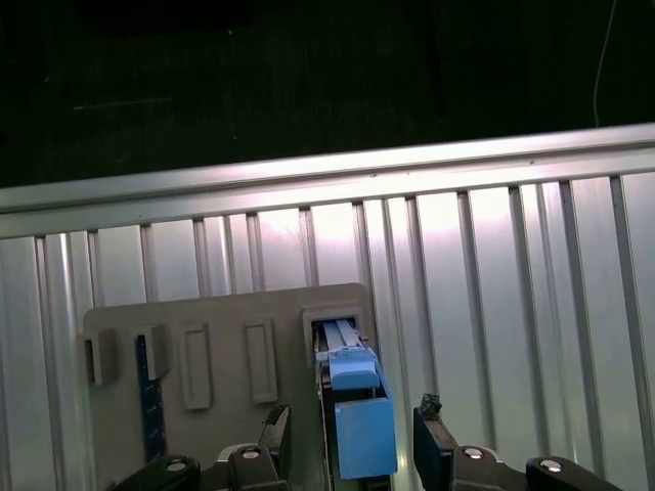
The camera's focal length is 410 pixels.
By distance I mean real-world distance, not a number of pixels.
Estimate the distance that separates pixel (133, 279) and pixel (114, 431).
107 mm.

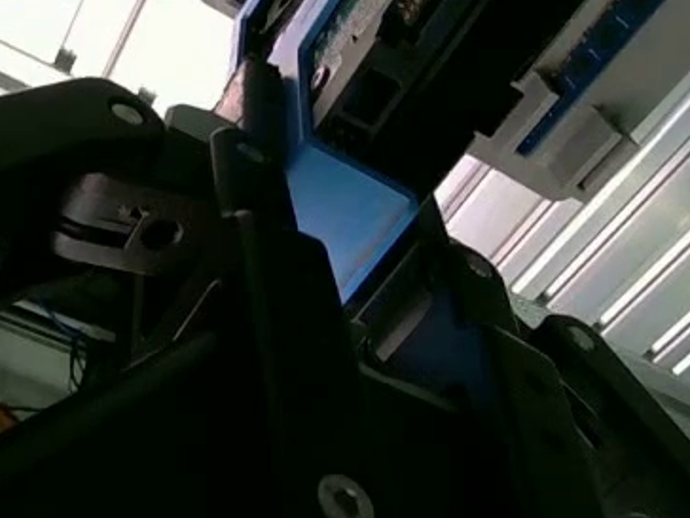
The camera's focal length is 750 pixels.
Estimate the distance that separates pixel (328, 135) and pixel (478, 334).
45 mm.

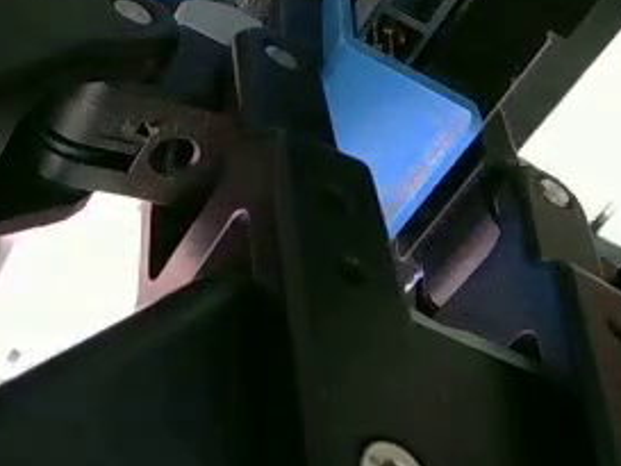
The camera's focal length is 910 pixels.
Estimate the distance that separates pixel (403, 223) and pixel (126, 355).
77 mm.

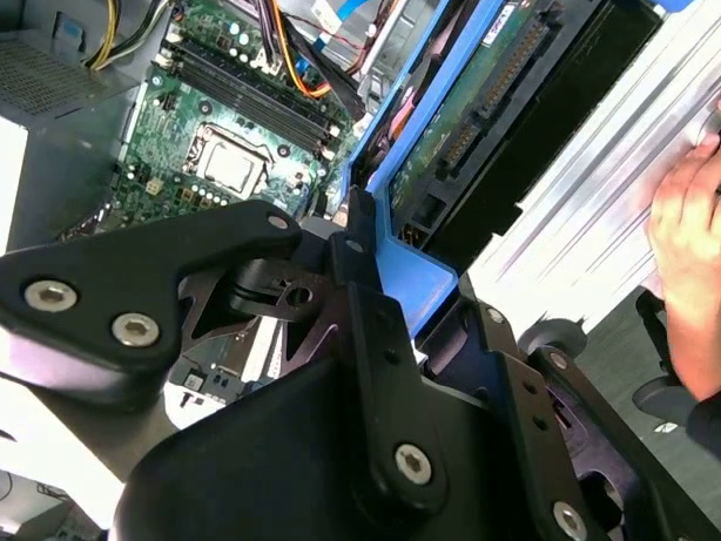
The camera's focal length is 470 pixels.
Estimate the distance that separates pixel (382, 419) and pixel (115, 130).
420 mm.

